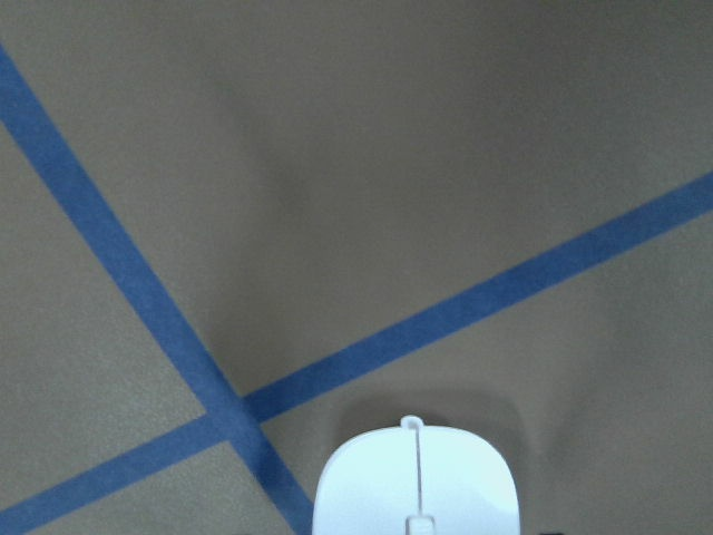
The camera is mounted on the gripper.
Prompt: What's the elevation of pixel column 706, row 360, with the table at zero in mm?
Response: 0

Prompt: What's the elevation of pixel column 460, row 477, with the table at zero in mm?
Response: 17

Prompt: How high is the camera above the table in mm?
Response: 134

